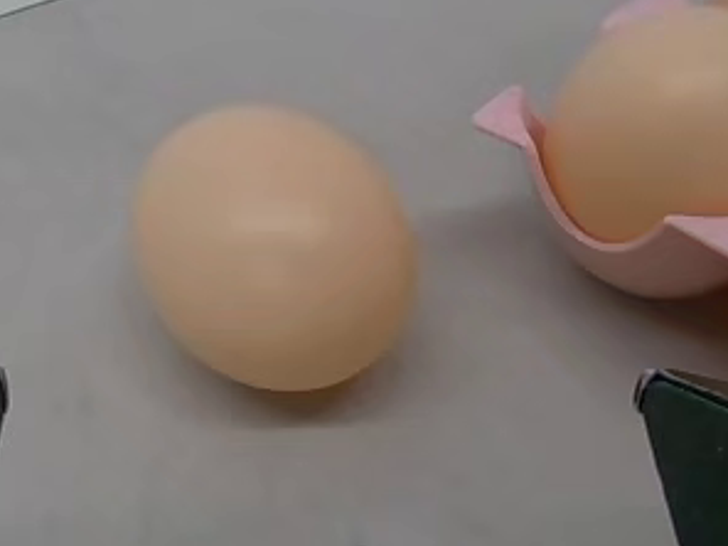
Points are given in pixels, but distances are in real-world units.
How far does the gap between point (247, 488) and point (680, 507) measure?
0.199 feet

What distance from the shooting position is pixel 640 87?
0.464 ft

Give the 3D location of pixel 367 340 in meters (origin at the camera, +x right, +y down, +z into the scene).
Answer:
(0.000, 0.010, 0.135)

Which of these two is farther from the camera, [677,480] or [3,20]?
[3,20]

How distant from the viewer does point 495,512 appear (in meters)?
0.14

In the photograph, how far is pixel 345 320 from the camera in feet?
0.43

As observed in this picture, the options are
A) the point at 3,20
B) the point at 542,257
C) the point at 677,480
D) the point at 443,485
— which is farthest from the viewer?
the point at 3,20

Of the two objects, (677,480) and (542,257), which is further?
(542,257)

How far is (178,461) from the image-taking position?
0.448 feet

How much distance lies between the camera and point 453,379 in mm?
152

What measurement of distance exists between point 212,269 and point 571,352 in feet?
0.20

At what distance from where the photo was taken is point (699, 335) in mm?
161

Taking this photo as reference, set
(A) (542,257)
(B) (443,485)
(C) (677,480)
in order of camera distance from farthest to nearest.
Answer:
1. (A) (542,257)
2. (B) (443,485)
3. (C) (677,480)

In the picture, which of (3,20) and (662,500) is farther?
(3,20)

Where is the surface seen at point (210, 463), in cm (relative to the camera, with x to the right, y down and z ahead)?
(-2.2, 2.8, 13.7)

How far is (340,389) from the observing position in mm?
149

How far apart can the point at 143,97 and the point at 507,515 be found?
0.383ft

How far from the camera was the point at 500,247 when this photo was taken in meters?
0.17

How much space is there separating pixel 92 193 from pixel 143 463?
0.206 feet

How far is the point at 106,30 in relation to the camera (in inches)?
8.65

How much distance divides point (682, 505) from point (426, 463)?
0.05 metres

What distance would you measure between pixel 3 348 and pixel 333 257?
0.191ft

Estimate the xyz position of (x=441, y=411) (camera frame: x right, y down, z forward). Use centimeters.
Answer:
(1.1, 2.1, 14.7)
